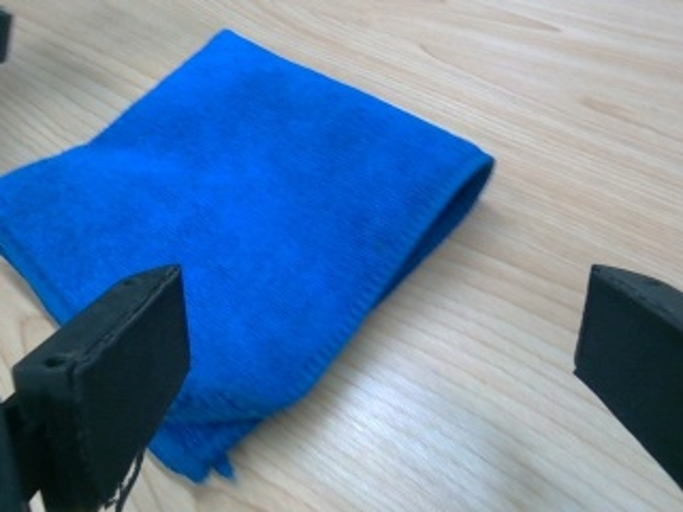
Is it the spot at (383, 329) or the spot at (233, 161) that's farther from the camera?
The spot at (233, 161)
Say which is nearer to the lens: the spot at (310, 116) or the spot at (457, 406).
The spot at (457, 406)
Work out which of the spot at (65, 120) and the spot at (287, 348) is closer to the camera.
The spot at (287, 348)
distance from camera to the spot at (346, 28)? (Unit: cm)
Approximately 27.5 cm
Based on this photo, what's the distance between the spot at (310, 116) and the spot at (457, 406)? (Unit: cm)
Approximately 11.6 cm
